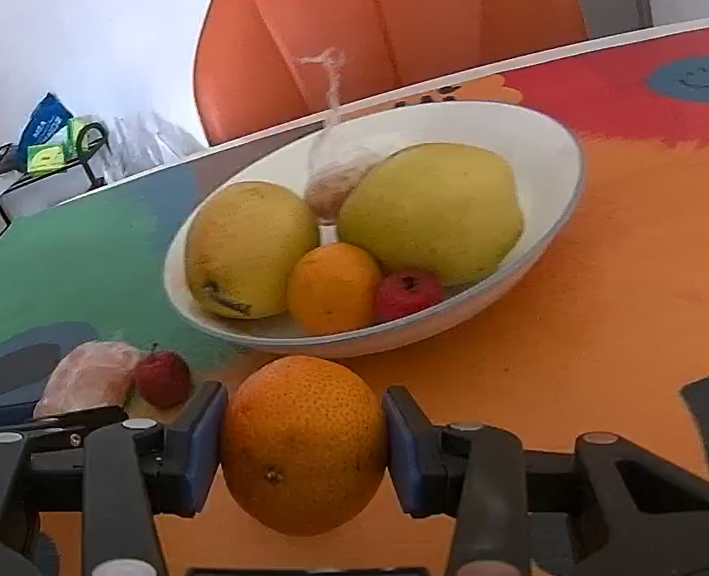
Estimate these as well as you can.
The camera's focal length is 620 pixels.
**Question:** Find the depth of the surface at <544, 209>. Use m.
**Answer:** roughly 0.246 meters

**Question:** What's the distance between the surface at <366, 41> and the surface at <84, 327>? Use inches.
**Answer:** roughly 21.2 inches

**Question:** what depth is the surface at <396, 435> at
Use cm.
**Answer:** roughly 11.6 centimeters

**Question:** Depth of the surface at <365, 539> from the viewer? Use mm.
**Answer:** roughly 187 millimeters

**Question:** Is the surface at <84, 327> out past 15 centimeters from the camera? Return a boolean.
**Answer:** true

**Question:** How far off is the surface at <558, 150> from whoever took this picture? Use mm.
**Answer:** roughly 272 millimeters

